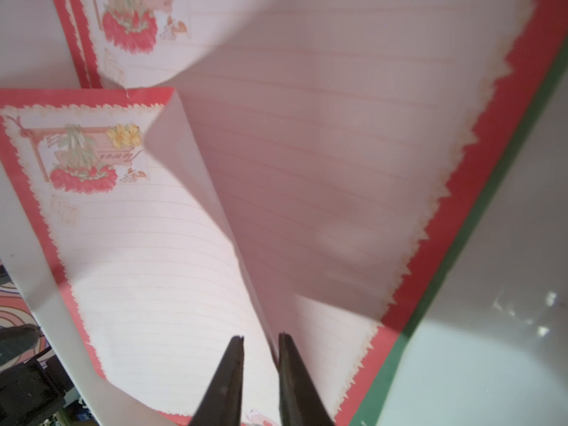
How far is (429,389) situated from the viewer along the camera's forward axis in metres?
0.104

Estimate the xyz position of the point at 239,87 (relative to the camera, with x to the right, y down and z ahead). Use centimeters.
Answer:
(-1.7, -4.4, 8.8)

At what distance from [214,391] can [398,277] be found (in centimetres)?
7.1

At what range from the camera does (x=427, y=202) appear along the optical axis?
7.8 cm

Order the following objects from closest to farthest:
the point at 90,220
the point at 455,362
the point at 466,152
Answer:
the point at 466,152, the point at 455,362, the point at 90,220

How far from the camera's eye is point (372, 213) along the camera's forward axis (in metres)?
0.088

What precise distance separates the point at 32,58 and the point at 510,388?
234 millimetres

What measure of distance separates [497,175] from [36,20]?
189 millimetres

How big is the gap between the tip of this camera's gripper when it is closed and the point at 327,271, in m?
0.040

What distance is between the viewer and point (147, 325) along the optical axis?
13.9 cm

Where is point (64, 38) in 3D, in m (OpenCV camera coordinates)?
(-0.109, -0.081, 0.109)

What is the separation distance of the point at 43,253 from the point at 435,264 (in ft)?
0.675

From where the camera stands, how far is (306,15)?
72mm

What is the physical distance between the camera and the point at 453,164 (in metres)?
0.071

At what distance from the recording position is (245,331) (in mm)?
132

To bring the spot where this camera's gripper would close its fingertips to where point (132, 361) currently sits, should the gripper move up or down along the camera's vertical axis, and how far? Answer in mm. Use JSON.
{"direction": "down", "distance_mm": 45}

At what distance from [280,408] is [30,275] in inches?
6.54

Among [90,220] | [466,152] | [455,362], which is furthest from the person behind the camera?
[90,220]

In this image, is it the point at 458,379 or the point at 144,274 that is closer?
the point at 458,379

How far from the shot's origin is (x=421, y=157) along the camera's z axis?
0.240 feet

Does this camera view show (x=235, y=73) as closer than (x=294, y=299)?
Yes

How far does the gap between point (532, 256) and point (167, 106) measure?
0.132 meters

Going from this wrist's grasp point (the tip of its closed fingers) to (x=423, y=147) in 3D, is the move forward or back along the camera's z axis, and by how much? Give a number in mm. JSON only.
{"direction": "back", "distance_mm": 23}

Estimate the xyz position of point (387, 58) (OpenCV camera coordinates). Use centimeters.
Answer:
(2.8, -3.9, 6.7)

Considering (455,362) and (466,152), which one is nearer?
(466,152)

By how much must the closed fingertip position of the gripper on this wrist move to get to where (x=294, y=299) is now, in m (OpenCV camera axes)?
(0.013, -0.010, 0.027)

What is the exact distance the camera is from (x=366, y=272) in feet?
0.322
